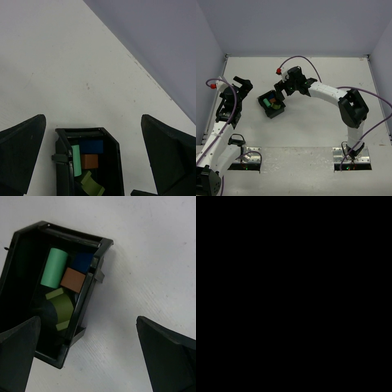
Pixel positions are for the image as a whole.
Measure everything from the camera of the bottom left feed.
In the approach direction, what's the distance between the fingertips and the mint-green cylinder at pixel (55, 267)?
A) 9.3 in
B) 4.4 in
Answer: B
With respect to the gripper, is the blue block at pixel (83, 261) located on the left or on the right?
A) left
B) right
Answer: A
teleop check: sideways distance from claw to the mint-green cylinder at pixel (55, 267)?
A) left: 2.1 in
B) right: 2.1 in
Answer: A
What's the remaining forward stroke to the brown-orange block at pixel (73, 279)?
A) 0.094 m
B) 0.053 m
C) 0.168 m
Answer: A
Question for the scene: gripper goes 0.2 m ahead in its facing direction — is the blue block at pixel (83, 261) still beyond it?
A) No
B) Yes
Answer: A
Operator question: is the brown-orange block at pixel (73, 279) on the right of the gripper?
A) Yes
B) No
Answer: B
